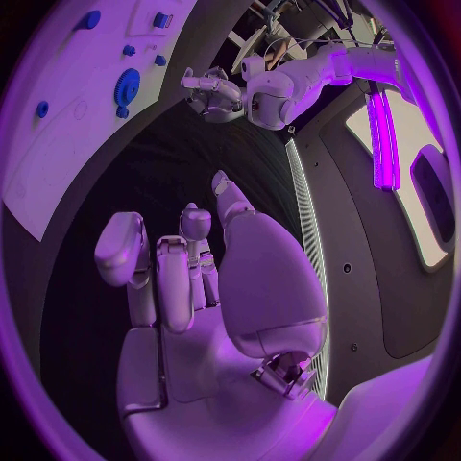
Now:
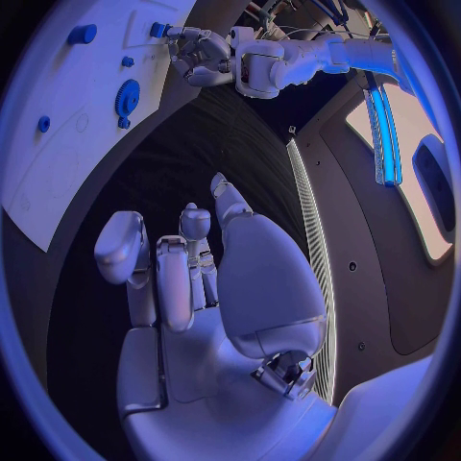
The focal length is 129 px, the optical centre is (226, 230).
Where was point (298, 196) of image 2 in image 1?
[295, 196]
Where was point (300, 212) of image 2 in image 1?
[296, 213]
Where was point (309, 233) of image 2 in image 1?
[305, 234]
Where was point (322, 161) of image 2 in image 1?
[320, 163]
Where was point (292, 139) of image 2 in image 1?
[291, 139]
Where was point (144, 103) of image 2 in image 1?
[144, 93]
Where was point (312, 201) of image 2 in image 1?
[309, 202]
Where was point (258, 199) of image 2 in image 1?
[256, 197]
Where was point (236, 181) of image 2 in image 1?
[234, 179]
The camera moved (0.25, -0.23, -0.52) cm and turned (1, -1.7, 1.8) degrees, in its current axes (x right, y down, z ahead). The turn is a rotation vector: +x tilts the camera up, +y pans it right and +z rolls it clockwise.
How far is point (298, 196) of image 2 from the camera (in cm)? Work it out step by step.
Same point in image 1: (295, 196)
Lens distortion: too large to triangulate
Depth by eye ≈ 181.7 cm
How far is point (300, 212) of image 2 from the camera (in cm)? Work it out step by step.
Same point in image 1: (296, 213)
Lens distortion: too large to triangulate
Depth by eye ≈ 165.7 cm
